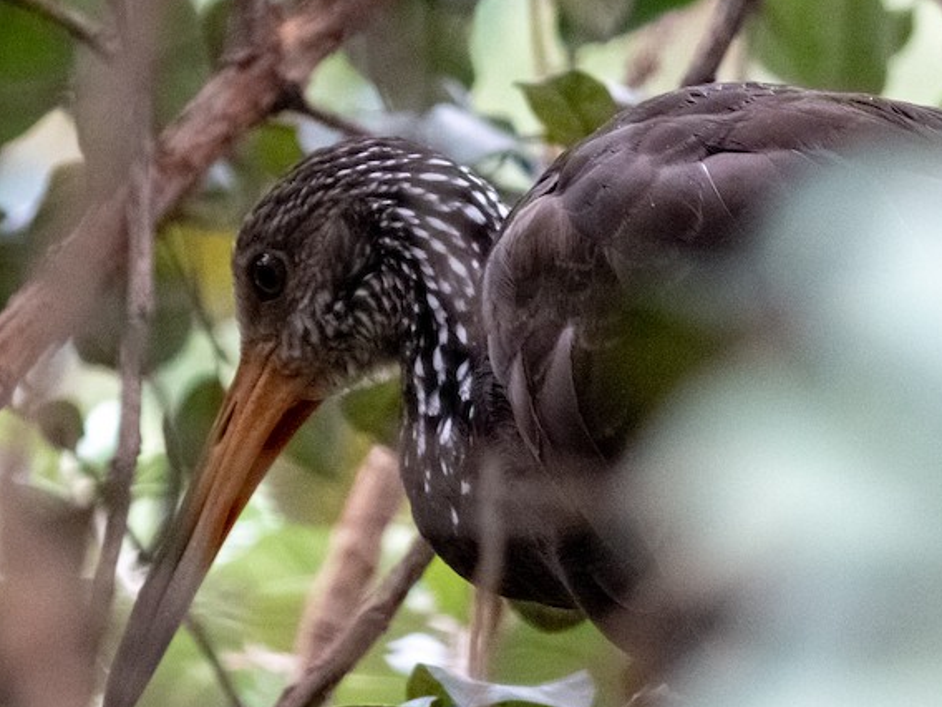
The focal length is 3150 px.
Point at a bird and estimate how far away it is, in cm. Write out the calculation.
Pixel: (500, 329)
Endpoints: (101, 704), (929, 107)
Size in pixels = √((929 - 101)² + (704 - 107)²) = 1021 px
Actual size ≈ 27.4 cm
Distance from the camera = focal length × actual size / size in pixels = 3150 × 27.4 / 1021 = 84.5 cm
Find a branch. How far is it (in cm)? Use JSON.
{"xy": [173, 186], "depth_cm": 85.3}
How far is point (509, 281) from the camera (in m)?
0.838
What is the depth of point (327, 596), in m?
1.031
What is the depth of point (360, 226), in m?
0.957
